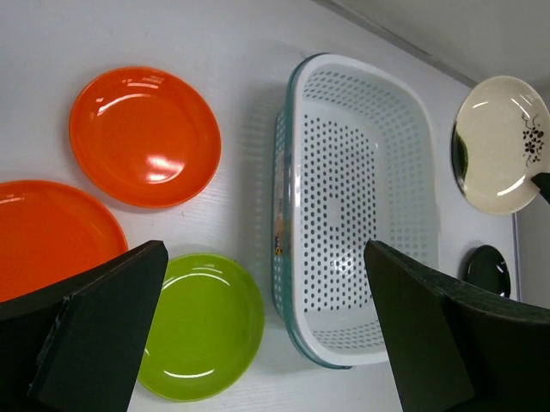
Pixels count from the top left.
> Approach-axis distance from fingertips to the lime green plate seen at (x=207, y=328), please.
4.9 centimeters.
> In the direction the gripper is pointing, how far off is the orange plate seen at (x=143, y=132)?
20.6 centimeters.
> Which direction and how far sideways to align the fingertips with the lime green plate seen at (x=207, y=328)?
7.0 centimeters left.
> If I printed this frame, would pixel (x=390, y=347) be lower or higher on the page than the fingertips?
Lower.
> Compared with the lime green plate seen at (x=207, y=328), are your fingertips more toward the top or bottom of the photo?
Top.
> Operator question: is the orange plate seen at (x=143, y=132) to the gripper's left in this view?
Yep.
